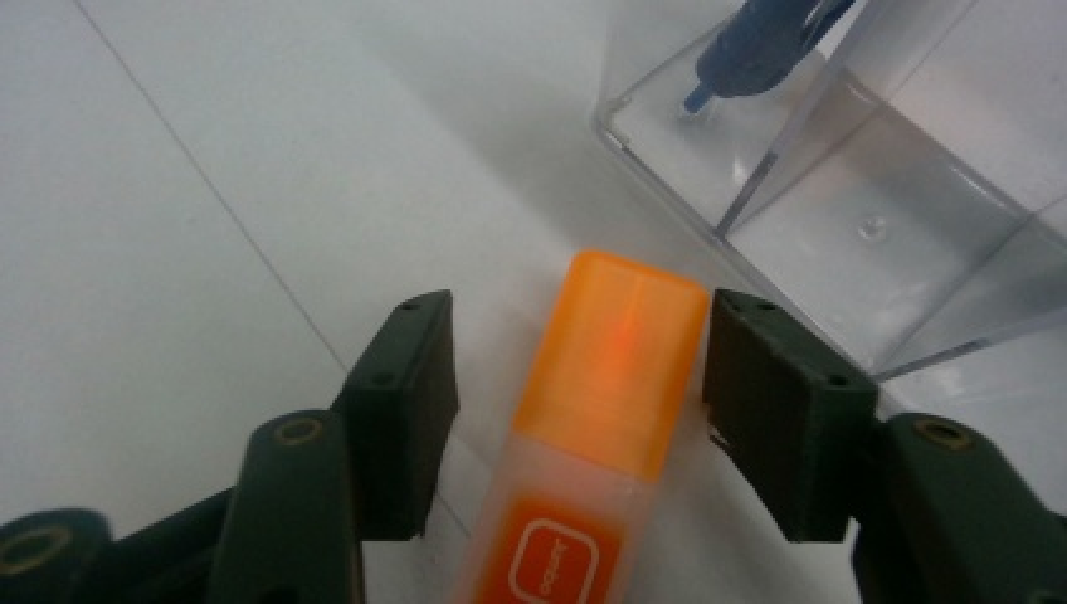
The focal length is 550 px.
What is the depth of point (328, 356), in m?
0.111
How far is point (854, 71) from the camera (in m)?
0.134
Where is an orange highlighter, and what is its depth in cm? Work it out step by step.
Location: (567, 499)
Edge pixels: (515, 422), (661, 470)
Span in the image = √((661 - 515)² + (470 - 422)²) = 154 px
Physical span ≈ 2.5 cm
Depth = focal length × physical span / span in the image = 550 × 2.5 / 154 = 8.9 cm
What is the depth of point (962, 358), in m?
0.109
